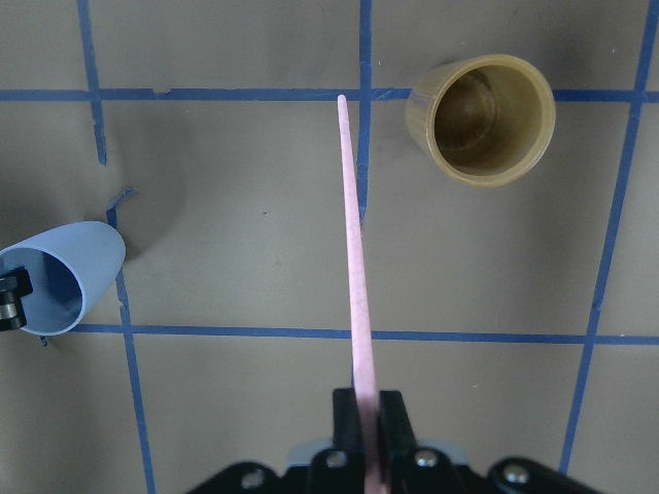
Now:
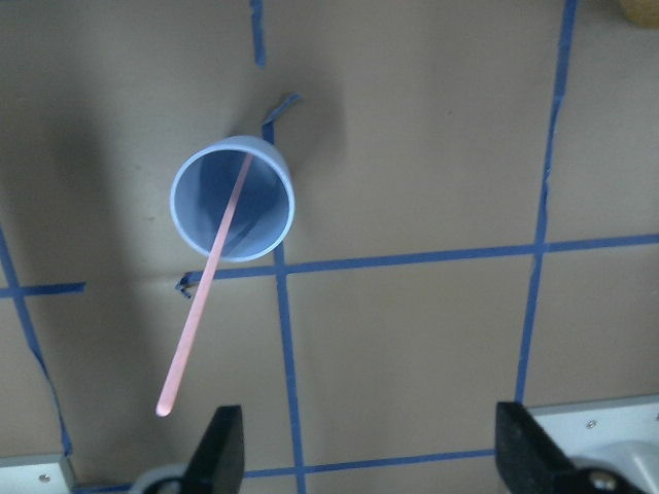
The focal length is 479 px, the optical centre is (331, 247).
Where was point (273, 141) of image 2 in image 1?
[115, 224]
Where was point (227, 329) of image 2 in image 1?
[84, 375]
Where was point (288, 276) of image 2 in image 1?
[134, 335]
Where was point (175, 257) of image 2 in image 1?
hidden
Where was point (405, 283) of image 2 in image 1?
[237, 353]
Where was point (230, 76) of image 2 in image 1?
[79, 170]
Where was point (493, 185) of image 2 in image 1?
[309, 276]
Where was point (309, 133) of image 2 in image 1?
[146, 220]
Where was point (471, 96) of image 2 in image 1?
[282, 200]
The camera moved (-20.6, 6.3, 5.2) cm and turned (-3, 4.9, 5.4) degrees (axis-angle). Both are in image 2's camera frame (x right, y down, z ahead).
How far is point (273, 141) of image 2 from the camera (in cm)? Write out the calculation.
Match in image 1: (115, 224)
Lens distortion: small
Without the rotation = (115, 224) rotated by (3, -4.9, -5.4) degrees = (60, 221)
Parallax in x = 60 - 273 = -213 px
Pixels from centre = 60 - 331 = -271 px
Depth = (focal length * move right - pixels from centre * move ahead) / parallax = (479 * (-20.6) - (-271) * 5.2) / (-213) = (-9867.4 - (-1409.2)) / (-213) = -8458.2 / (-213) = 39.7 cm
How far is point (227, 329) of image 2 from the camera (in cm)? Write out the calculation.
Match in image 1: (84, 375)
Lens distortion: small
Without the rotation = (84, 375) rotated by (3, -4.9, -5.4) degrees = (46, 379)
Parallax in x = 46 - 227 = -181 px
Pixels from centre = 46 - 331 = -285 px
Depth = (focal length * move right - pixels from centre * move ahead) / parallax = (479 * (-20.6) - (-285) * 5.2) / (-181) = (-9867.4 - (-1482)) / (-181) = -8385.4 / (-181) = 46.3 cm
